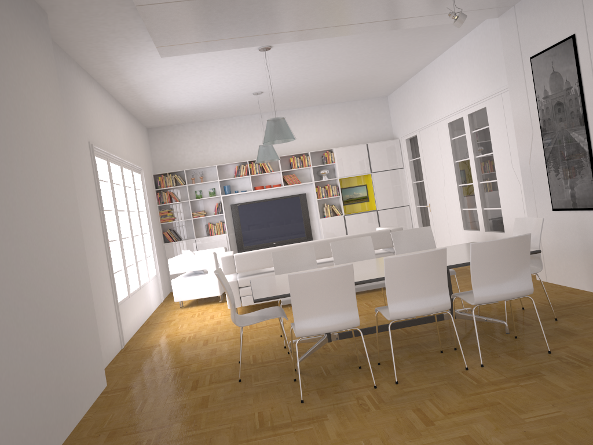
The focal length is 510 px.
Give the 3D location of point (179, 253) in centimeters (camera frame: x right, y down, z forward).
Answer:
(-244, 87, 1072)

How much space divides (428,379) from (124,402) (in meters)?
2.46

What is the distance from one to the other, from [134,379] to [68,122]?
277cm

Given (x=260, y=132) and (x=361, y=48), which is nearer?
(x=361, y=48)

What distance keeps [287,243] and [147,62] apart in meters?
5.55

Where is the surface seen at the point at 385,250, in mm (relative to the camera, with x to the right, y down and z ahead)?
(1364, 592, 7825)

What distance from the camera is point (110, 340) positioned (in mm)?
5780

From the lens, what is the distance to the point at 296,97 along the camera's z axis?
10220 mm

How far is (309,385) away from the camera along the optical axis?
3976 mm

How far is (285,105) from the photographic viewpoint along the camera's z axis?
10807mm

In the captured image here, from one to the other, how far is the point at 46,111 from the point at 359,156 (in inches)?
303

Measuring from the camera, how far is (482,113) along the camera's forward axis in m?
7.61

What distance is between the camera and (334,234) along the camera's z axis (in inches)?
437

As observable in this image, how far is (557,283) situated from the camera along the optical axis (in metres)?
6.05

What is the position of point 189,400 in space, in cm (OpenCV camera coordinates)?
(-85, 149, 406)

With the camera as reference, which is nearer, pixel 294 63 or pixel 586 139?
pixel 586 139

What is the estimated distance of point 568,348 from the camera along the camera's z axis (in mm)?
3913

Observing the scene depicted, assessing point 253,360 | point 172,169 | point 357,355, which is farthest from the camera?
point 172,169

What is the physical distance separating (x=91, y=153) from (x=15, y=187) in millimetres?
2813

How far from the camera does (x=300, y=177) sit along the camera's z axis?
1132 cm

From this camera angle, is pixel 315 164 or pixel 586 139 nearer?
pixel 586 139

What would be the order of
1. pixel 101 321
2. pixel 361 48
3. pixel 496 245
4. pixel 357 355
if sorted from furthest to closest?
pixel 361 48
pixel 101 321
pixel 357 355
pixel 496 245

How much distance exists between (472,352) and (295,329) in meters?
1.53
